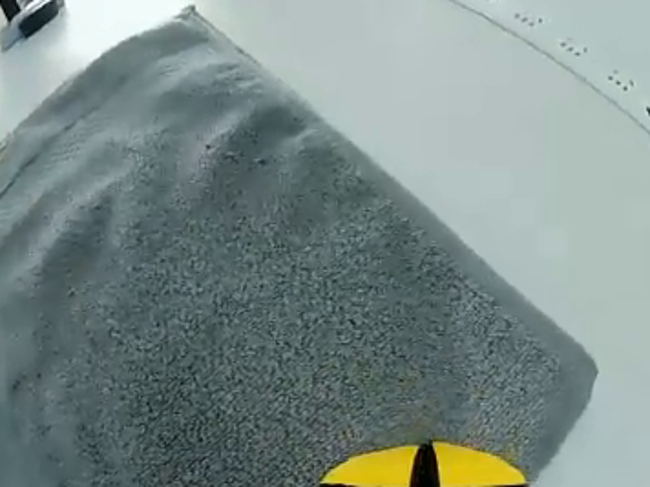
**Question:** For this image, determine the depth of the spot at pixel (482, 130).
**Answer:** 17.5 cm

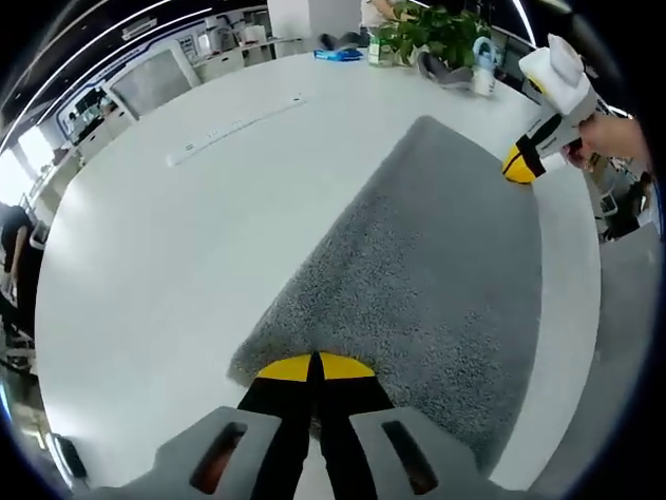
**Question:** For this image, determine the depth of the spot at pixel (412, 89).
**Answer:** 38.5 cm

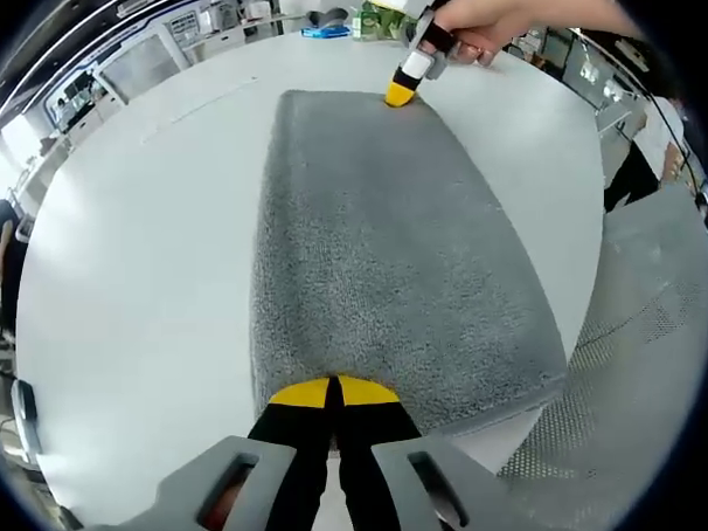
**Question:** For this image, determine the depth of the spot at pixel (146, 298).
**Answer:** 14.0 cm

